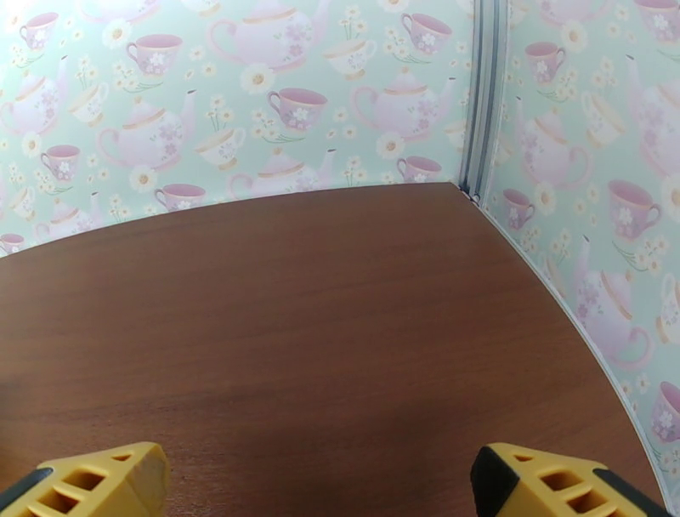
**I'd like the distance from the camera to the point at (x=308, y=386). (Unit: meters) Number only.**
0.22

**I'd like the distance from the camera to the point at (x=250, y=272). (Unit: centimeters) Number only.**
30

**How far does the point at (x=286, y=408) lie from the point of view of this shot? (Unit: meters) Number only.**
0.21

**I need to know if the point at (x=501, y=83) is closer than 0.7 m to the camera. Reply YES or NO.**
YES

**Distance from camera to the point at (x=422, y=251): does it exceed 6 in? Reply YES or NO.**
YES

